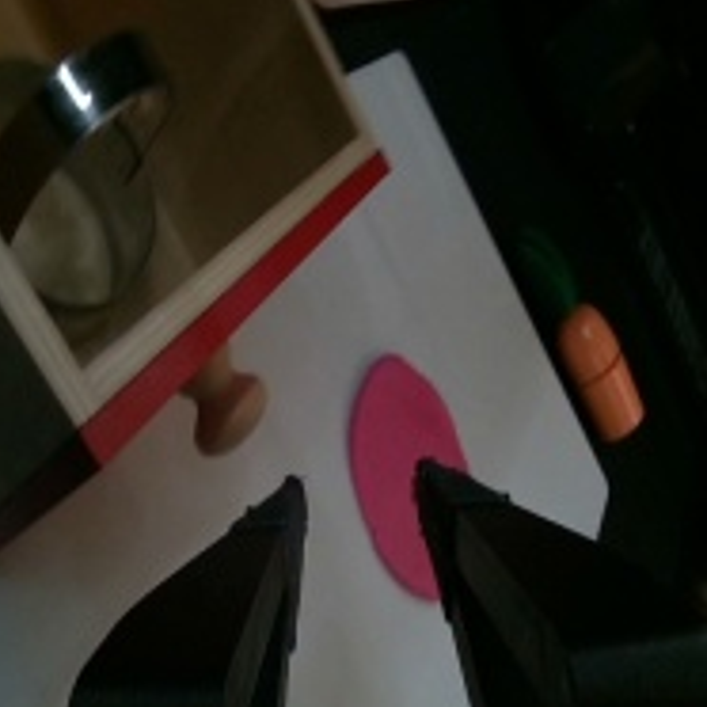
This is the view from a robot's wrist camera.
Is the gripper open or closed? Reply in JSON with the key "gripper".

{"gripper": "open"}

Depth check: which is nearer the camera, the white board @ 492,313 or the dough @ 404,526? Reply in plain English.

The dough is nearer.

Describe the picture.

A dim view past two dark gripper fingers shows a flat pink piece of what looks like dough on a white board, with a toy carrot to the right and an open wooden drawer holding a shiny metal object at the upper left.

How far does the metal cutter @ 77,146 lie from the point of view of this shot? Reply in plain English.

I'd estimate 4.8 inches.

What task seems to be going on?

It looks like a dough-shaping task, perhaps using the metal object in the open drawer to cut the flat pink piece.

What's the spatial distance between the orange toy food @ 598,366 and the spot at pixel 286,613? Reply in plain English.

~13.6 inches

